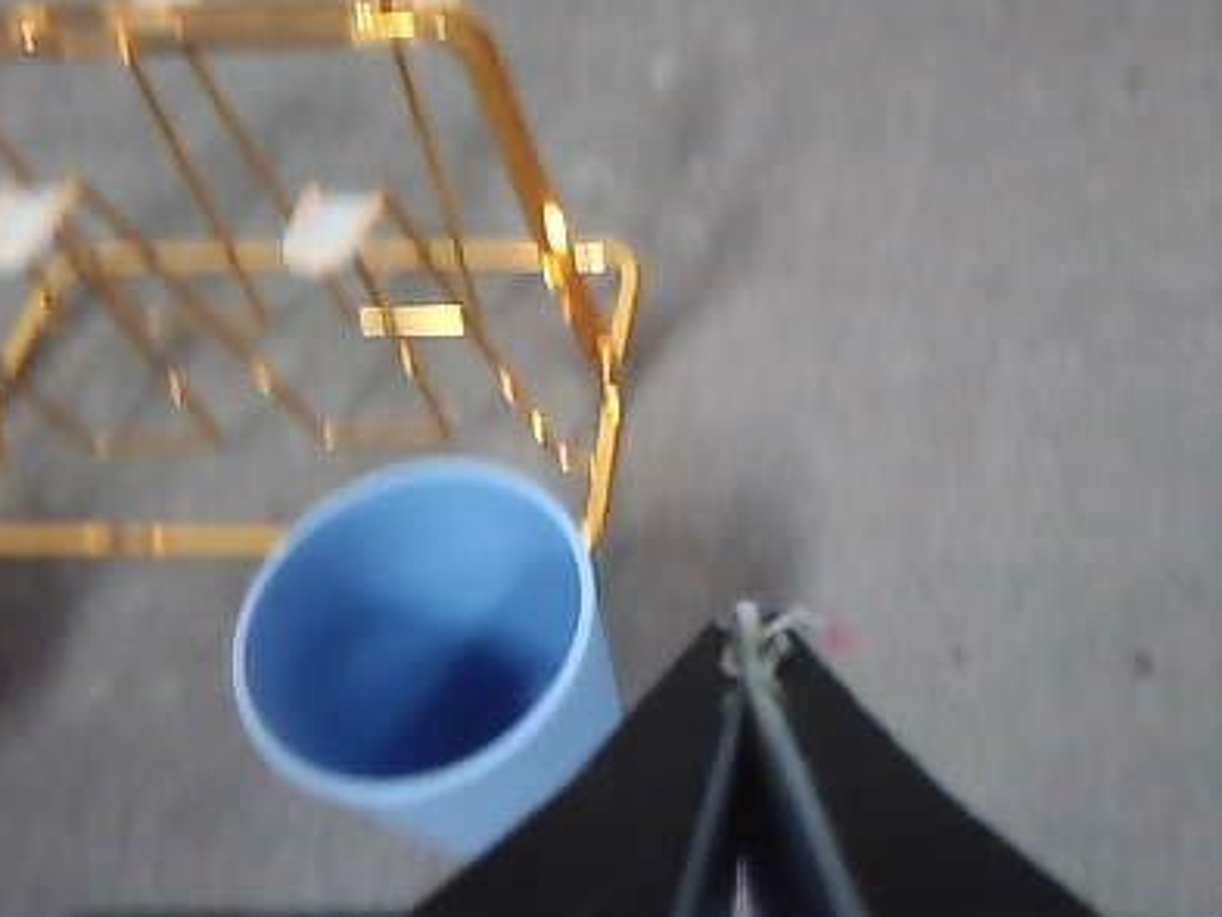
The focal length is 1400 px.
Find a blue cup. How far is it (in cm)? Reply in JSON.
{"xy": [421, 666], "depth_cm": 39.1}
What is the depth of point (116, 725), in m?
0.428
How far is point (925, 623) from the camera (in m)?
0.417
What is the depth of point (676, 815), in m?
0.092
